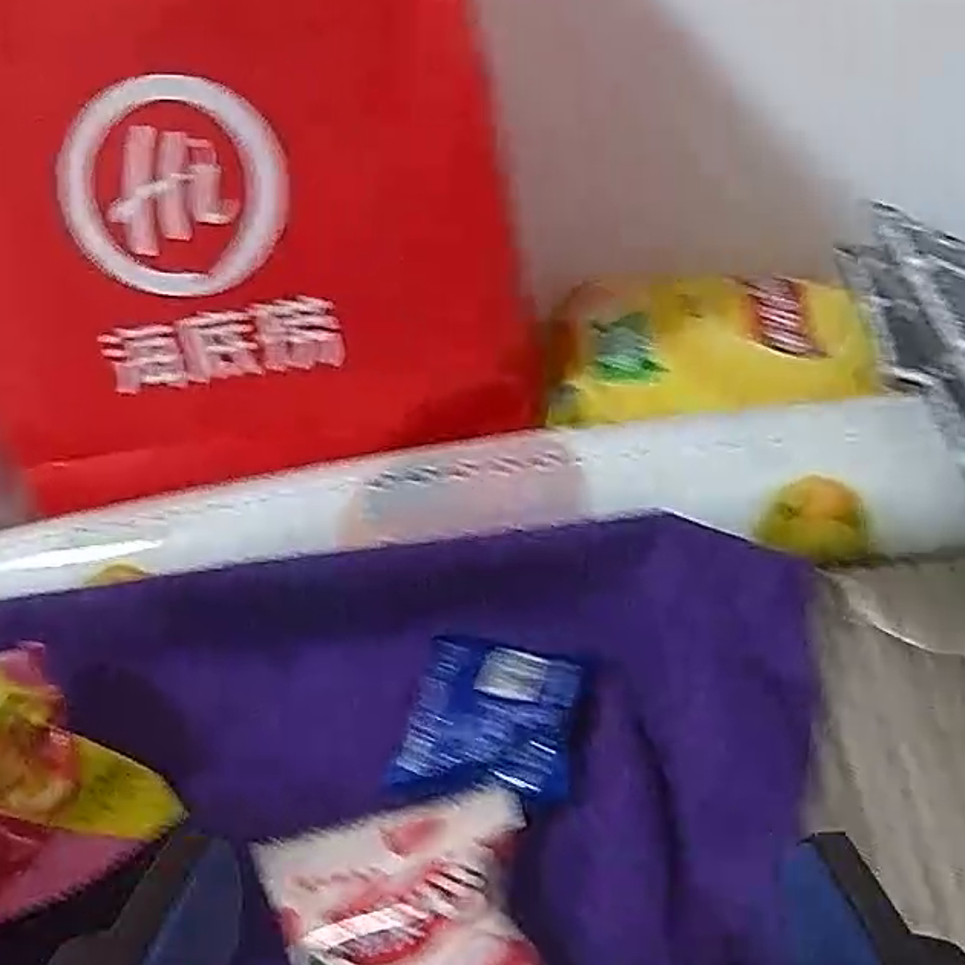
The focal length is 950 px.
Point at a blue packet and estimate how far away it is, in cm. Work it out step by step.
Location: (490, 719)
Endpoints: (409, 713), (573, 744)
Size in the image = √((573 - 409)² + (744 - 713)²) = 167 px
Physical size ≈ 4.9 cm
Distance from the camera = focal length · physical size / size in the image = 950 · 4.9 / 167 = 27.9 cm
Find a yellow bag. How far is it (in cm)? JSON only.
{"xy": [713, 351], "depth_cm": 36.6}
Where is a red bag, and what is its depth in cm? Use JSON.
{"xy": [192, 183], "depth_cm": 29.0}
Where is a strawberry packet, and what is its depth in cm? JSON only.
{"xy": [414, 948], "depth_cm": 21.1}
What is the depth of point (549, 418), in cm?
35.8
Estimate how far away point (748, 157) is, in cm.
39.7
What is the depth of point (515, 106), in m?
0.387
